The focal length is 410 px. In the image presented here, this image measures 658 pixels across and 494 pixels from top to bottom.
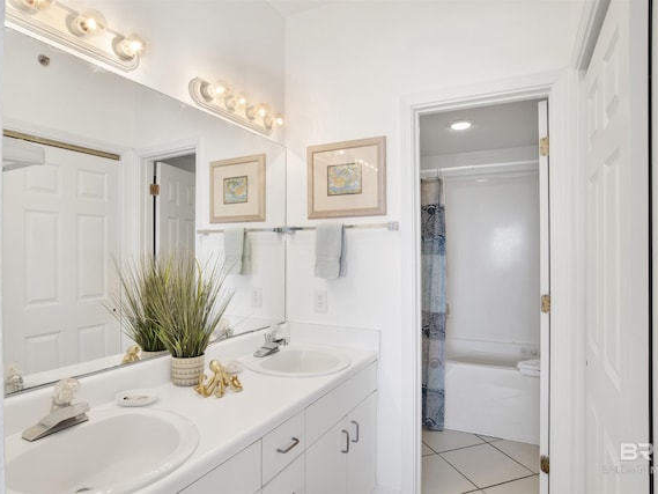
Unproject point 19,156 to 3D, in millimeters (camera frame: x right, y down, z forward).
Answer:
(-570, -166, 745)

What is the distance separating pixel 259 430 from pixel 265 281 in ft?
3.67

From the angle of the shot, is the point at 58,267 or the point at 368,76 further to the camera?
the point at 368,76

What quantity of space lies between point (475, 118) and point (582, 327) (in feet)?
5.47

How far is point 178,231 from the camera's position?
173 centimetres

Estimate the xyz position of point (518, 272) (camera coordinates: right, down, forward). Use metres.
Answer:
(1.76, 0.24, 3.79)

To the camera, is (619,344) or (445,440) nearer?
(619,344)

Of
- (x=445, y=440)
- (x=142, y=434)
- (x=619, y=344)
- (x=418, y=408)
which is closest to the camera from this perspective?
(x=619, y=344)

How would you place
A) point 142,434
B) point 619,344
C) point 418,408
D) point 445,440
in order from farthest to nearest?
point 445,440 → point 418,408 → point 142,434 → point 619,344

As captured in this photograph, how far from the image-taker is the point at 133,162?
152cm

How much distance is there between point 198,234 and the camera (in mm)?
1839

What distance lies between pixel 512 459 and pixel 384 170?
6.66ft

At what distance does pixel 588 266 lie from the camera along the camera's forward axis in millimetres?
1593

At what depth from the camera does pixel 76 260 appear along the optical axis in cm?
134

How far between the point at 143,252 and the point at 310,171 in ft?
3.45

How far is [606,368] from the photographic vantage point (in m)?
1.20

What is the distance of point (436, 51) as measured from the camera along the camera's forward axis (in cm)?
201

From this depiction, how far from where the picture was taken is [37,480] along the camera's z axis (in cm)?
101

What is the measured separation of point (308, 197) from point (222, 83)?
0.73 metres

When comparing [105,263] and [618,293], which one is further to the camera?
[105,263]

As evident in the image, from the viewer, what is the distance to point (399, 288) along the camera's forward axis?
2.06 metres

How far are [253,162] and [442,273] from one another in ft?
6.09

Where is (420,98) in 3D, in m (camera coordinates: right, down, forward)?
(0.45, -0.74, 2.03)
